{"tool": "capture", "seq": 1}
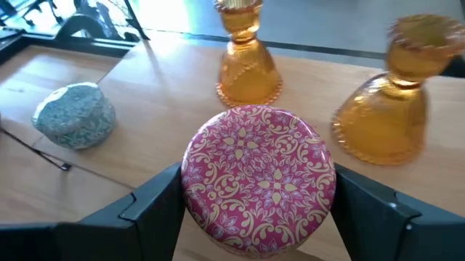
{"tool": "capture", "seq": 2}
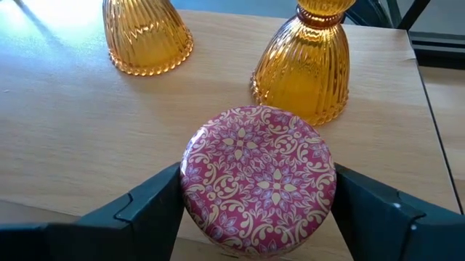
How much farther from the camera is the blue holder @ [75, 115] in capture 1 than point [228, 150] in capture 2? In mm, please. 106mm
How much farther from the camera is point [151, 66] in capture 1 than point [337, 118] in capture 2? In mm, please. 129mm
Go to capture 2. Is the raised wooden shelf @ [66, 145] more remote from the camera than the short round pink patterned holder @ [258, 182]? yes
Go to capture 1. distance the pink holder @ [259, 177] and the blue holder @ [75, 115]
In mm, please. 186mm
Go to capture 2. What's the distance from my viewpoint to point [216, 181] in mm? 86mm
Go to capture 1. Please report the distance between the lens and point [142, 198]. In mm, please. 70mm
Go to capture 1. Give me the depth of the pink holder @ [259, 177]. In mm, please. 86mm
